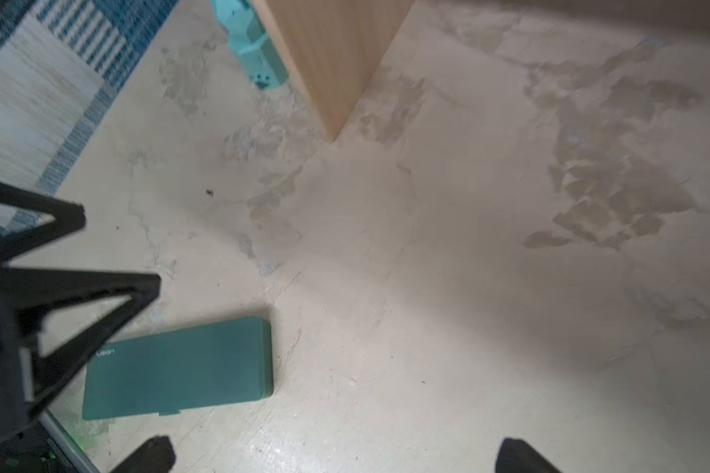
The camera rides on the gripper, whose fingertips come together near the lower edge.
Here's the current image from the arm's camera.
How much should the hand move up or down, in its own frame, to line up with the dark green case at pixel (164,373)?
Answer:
14.4 cm down
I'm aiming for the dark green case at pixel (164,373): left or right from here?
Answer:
left
